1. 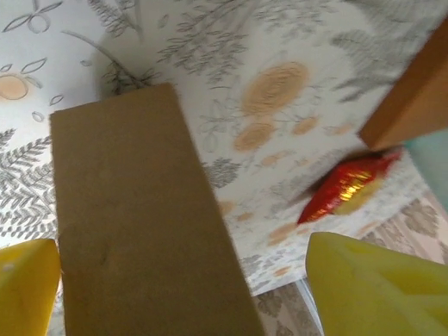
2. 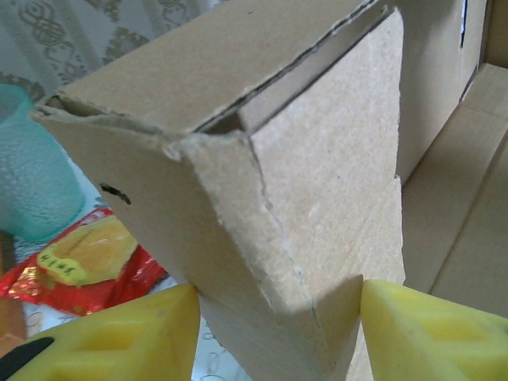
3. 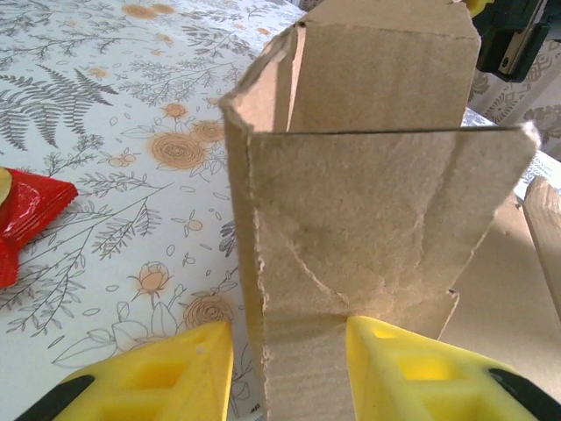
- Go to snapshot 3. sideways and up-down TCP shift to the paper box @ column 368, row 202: 0.02 metres to the right, 0.04 metres up
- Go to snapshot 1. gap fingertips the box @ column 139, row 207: 0.02 metres
